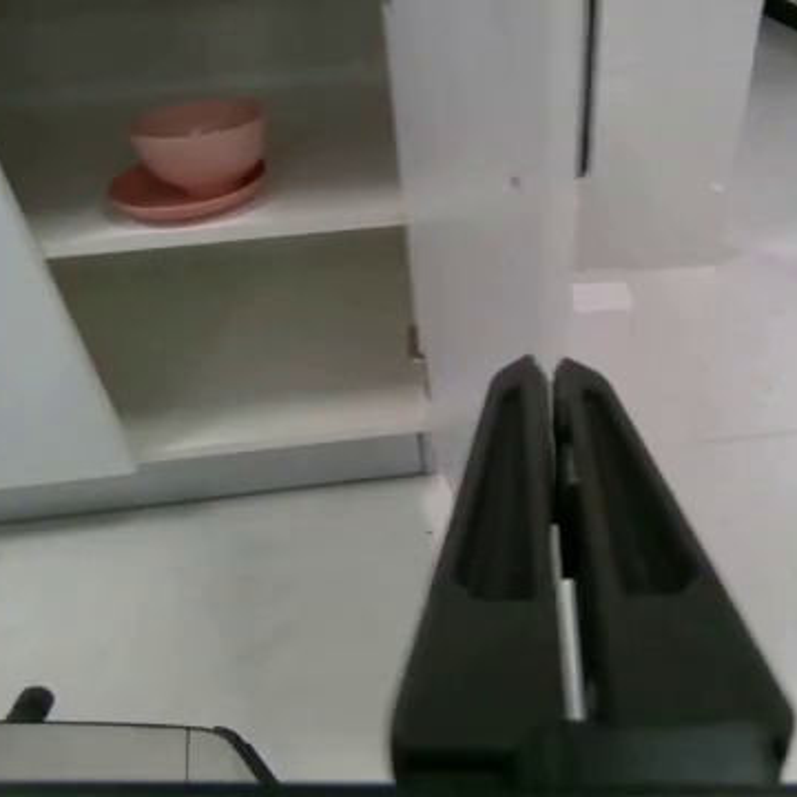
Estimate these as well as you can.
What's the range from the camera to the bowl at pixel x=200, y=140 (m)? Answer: 0.690 m
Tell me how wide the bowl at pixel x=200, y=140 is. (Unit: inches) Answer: 4.8 in
